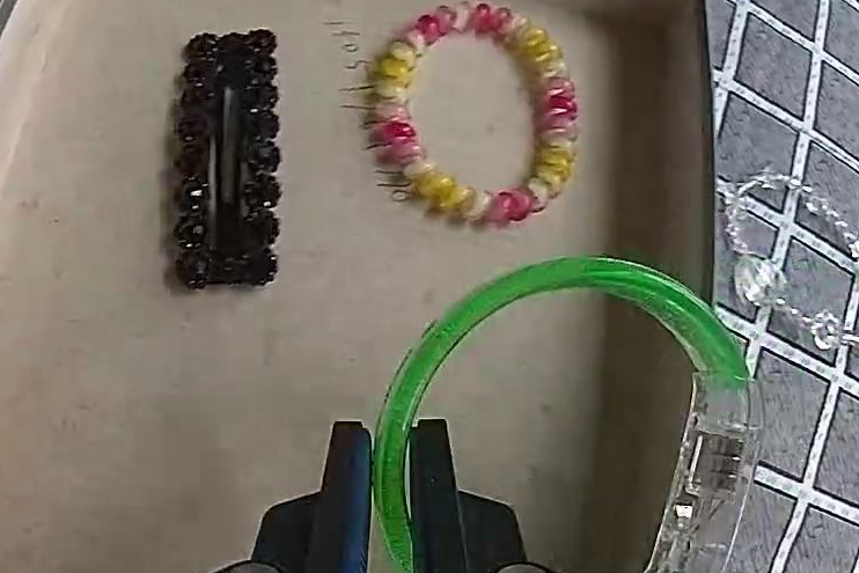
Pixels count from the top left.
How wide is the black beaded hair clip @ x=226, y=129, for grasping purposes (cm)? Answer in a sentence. I'd estimate 3.1 cm.
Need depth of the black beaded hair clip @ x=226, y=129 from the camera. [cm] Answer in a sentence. It's 20.2 cm away.
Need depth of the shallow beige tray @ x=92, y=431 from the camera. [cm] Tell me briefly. Roughly 18.4 cm.
